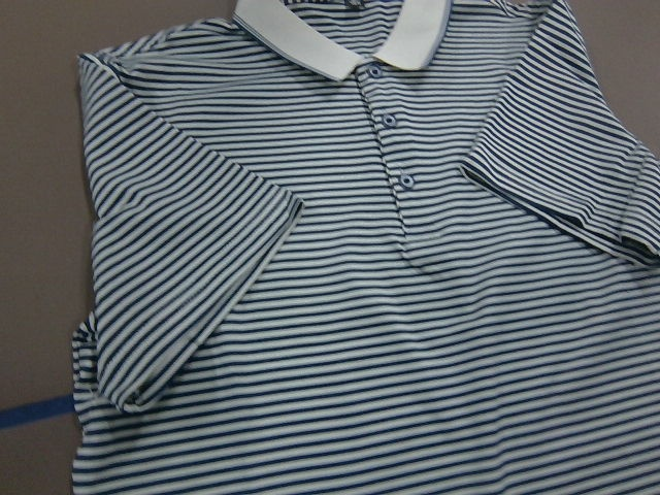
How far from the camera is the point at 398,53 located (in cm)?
38.7

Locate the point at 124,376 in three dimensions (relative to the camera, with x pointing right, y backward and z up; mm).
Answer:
(-108, -251, -66)

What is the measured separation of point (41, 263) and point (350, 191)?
0.197 m

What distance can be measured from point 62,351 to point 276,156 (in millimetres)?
179

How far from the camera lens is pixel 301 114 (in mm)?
351

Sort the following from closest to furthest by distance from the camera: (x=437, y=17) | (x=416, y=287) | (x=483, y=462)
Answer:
(x=483, y=462)
(x=416, y=287)
(x=437, y=17)

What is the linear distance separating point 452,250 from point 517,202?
68 mm

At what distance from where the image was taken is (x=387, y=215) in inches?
13.03

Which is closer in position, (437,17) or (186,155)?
(186,155)

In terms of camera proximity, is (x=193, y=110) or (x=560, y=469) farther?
(x=193, y=110)

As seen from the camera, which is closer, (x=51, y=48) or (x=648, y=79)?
(x=51, y=48)

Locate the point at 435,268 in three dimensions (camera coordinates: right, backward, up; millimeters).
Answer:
(70, -320, -12)

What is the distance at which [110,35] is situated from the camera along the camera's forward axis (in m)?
0.359

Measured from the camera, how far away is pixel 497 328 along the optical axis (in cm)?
30.8

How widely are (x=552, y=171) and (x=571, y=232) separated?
0.051m

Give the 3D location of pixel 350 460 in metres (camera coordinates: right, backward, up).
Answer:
(0.011, -0.262, -0.115)

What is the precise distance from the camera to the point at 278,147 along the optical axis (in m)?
0.337

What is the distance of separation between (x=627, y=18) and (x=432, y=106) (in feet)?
0.808

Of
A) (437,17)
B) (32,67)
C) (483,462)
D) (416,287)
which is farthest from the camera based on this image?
(437,17)

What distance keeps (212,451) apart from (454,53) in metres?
0.353

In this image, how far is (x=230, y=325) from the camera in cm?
28.3

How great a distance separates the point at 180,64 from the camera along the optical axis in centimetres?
35.3

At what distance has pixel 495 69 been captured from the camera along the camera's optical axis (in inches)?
15.90
